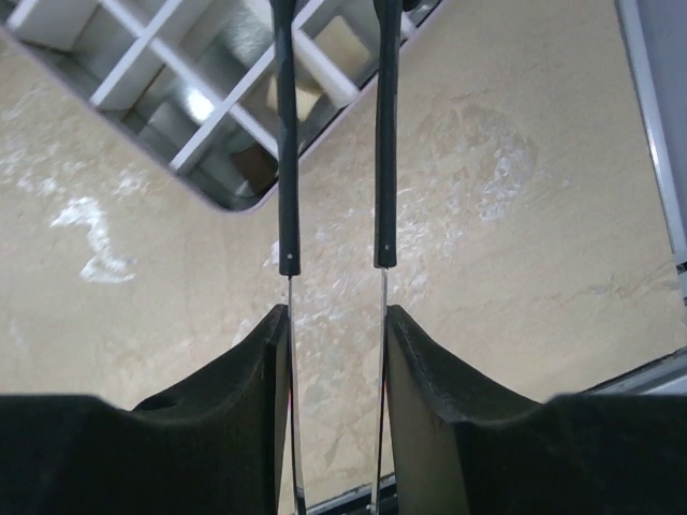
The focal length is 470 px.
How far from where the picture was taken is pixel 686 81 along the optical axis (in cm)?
29.7

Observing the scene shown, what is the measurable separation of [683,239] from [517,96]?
0.173 m

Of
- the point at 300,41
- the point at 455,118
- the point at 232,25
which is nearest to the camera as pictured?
the point at 300,41

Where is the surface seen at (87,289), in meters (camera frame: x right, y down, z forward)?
(-0.169, 0.021, 0.306)

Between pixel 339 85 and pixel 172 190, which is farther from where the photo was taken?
pixel 172 190

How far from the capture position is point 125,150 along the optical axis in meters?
0.281

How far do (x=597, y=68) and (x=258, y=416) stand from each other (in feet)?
0.995

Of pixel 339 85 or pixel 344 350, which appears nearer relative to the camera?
pixel 339 85

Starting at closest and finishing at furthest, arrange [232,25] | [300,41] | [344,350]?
[300,41]
[232,25]
[344,350]

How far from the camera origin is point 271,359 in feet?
0.320

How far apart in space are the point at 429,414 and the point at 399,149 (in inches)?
9.66

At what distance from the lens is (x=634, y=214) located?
1.038 feet

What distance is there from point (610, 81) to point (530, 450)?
1.040 ft

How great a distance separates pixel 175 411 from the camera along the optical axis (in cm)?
6.6

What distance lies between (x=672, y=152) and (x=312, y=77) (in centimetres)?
26.0

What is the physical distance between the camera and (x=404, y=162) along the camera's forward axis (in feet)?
0.965

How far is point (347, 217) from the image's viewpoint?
11.92 inches

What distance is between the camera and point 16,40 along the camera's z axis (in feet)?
0.688

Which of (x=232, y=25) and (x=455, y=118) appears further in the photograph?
(x=455, y=118)

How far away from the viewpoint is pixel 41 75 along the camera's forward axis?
0.265 metres

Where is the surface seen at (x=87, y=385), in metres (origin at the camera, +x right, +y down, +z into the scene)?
(-0.182, 0.091, 0.328)

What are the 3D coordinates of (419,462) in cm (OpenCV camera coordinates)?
(1.2, 3.1, 7.0)

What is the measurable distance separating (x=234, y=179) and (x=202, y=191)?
42 millimetres
